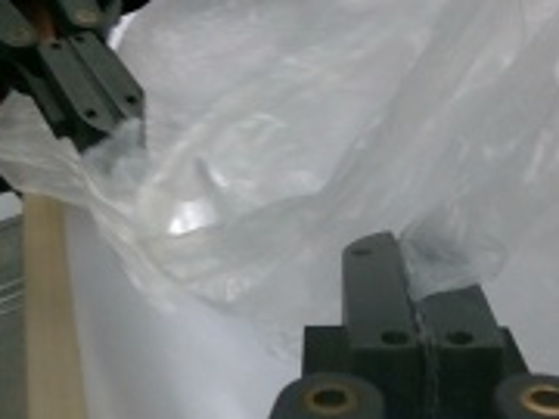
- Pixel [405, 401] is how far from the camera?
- ~8.0 cm
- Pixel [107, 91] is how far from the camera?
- ~20.4 cm
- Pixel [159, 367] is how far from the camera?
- ~24.0 cm
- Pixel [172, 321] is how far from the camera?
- ~25.7 cm
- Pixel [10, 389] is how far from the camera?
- ~116.5 cm
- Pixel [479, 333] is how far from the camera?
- ~8.0 cm
